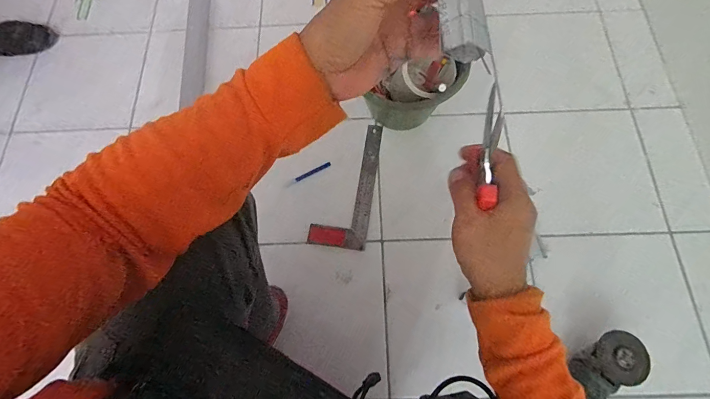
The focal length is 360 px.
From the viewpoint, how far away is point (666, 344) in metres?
0.67

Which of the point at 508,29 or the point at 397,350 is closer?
the point at 397,350

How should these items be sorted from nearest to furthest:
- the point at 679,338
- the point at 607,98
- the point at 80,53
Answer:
the point at 679,338 → the point at 607,98 → the point at 80,53

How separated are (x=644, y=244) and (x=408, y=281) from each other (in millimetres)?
467

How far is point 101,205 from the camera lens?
276 millimetres

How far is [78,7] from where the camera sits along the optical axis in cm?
101.4

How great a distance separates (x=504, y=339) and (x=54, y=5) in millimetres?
1375

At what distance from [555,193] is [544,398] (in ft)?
1.93

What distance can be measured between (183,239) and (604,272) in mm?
777

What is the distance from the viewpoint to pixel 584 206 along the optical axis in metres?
0.77

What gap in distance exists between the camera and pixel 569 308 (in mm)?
686

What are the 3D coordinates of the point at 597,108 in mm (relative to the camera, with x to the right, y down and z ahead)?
(565, -213, 840)

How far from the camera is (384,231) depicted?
2.549ft

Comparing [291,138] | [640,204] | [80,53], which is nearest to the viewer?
[291,138]

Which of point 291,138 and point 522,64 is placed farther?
point 522,64

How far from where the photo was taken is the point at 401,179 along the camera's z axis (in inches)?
32.21

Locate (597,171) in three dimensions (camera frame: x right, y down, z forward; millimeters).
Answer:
(531, -61, 787)

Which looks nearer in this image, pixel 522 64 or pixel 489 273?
pixel 489 273

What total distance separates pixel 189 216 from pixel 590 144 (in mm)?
847

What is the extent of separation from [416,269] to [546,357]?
46.0 cm

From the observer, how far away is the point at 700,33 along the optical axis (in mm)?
817

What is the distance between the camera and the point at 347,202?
2.636 ft

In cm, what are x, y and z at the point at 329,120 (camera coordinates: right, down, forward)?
(-2.3, -7.2, 32.9)
